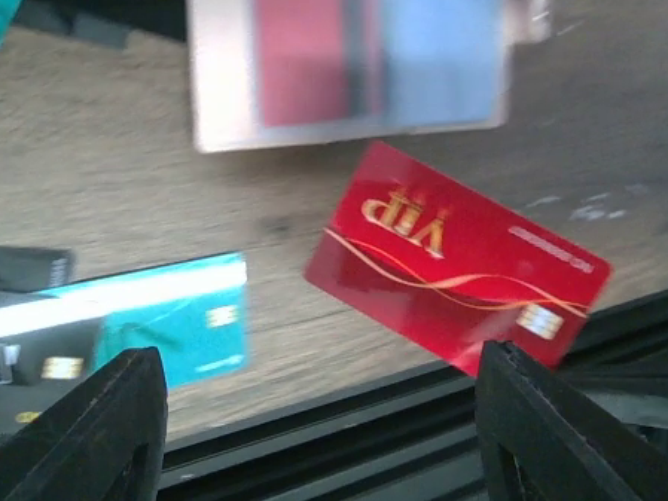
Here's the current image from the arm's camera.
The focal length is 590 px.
Should someone behind the camera, looking the same way, grab the black VIP card seen at (x=17, y=269) with their right or left hand if they want to reach across their body?
Options: left | right
right
If a tape measure were stretched from the black VIP card seen at (x=17, y=269) to the red card seen at (x=420, y=251), which way would it unroll in the image, right or left?
Options: right | left
right
